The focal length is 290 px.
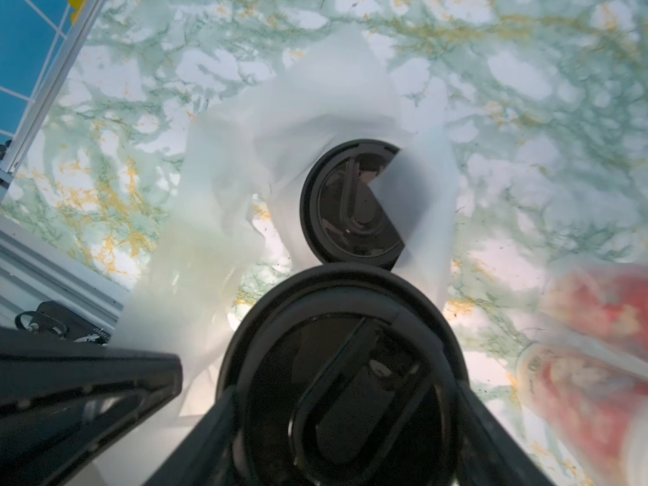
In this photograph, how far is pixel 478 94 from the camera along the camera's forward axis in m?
0.361

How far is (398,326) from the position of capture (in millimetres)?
89

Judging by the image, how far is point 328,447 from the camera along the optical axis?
85 mm

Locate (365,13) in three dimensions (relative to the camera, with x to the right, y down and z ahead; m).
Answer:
(0.055, -0.287, 0.378)

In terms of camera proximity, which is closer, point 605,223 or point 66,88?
point 605,223

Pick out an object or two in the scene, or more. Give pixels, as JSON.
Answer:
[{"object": "black domed lid", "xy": [344, 377]}]

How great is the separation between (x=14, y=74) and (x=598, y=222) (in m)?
0.771

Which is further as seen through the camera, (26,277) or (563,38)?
(26,277)

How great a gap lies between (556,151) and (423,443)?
407mm

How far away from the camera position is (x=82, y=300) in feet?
1.268

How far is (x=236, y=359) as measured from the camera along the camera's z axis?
0.101m

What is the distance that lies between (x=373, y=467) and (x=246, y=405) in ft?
0.131

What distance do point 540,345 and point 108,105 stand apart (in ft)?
2.018

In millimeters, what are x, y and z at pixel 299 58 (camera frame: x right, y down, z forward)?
(-31, -229, 381)

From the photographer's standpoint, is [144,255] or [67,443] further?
[144,255]

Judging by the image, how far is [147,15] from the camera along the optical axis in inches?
15.84

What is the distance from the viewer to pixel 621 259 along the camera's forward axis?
33.7 centimetres

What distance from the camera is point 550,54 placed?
1.168 feet
